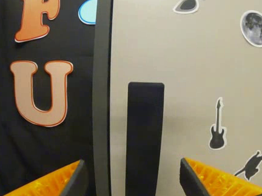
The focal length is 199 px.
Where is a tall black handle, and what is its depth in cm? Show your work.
Location: (144, 144)
Opposite edges: (126, 143), (160, 144)
Size in pixels = √((160 - 126)² + (144 - 143)²) = 34 px
Actual size ≈ 3.1 cm
Depth = focal length × actual size / size in pixels = 199 × 3.1 / 34 = 18.1 cm
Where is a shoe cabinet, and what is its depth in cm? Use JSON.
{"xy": [225, 85], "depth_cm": 18.2}
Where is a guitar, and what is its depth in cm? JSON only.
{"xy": [216, 129], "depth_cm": 18.3}
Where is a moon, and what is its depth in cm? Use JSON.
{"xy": [255, 28], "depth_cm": 18.1}
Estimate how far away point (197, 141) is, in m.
0.183
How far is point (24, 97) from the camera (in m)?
0.687
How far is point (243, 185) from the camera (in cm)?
8.6
